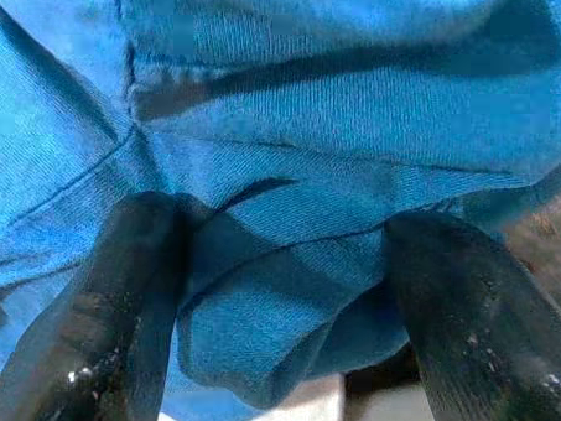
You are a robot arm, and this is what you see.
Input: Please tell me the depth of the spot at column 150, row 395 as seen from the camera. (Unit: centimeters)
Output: 7 cm.
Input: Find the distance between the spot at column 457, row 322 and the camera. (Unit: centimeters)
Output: 7 cm.
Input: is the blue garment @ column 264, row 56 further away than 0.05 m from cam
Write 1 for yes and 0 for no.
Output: 1
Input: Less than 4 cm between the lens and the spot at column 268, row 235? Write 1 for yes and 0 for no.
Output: 0
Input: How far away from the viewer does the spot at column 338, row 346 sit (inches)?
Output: 4 in.
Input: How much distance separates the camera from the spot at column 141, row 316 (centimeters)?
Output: 7 cm.
